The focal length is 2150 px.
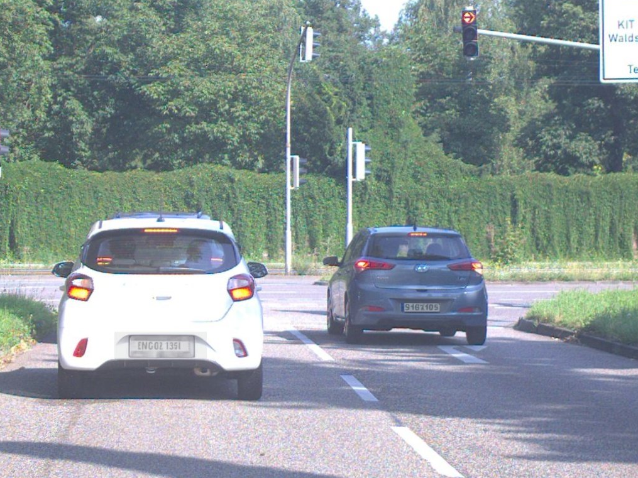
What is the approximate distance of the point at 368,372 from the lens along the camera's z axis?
21462 millimetres

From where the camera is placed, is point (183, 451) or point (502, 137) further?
point (502, 137)

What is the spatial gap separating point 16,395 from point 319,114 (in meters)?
52.9

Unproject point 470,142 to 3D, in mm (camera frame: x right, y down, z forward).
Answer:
(5465, -3455, 78280)

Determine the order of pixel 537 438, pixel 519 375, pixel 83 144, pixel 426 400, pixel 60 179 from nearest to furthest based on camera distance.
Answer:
pixel 537 438 < pixel 426 400 < pixel 519 375 < pixel 60 179 < pixel 83 144

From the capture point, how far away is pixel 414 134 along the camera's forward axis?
70.8 m

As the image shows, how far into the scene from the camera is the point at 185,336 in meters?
17.1

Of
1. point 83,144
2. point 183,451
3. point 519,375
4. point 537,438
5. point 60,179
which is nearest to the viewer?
point 183,451

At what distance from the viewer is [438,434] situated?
1509cm

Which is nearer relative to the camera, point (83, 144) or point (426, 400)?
point (426, 400)

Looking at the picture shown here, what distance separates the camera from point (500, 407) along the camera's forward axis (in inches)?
690

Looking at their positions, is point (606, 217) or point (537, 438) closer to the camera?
point (537, 438)

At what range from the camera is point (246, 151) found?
72.5 meters

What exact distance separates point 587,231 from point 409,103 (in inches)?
286

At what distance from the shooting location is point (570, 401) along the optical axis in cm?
1808

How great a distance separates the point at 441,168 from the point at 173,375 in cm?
5350

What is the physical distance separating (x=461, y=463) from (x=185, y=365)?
436cm

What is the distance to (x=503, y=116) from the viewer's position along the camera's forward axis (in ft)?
260

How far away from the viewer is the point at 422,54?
7155cm

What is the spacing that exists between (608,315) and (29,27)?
42059 mm

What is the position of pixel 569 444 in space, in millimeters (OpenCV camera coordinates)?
(1697, 1384, 14664)

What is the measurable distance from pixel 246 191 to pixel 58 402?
52205mm

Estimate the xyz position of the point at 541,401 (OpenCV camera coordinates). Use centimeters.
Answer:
(186, 135, 1811)
